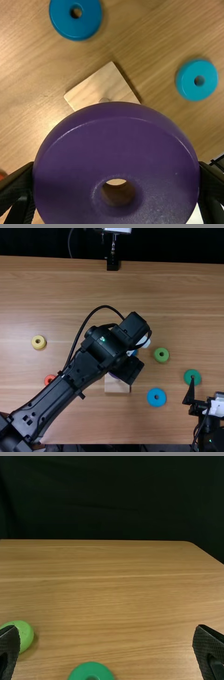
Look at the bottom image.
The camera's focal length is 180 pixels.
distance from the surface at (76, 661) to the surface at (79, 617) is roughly 8.0cm
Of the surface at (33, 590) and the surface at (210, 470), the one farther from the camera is the surface at (210, 470).
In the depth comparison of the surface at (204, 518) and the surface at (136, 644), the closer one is the surface at (136, 644).
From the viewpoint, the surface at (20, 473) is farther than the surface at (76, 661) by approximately 33.2cm.
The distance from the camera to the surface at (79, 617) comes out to 31.1cm.
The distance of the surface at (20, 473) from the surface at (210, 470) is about 66.3cm.
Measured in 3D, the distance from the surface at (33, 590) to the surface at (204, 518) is 71.5cm.
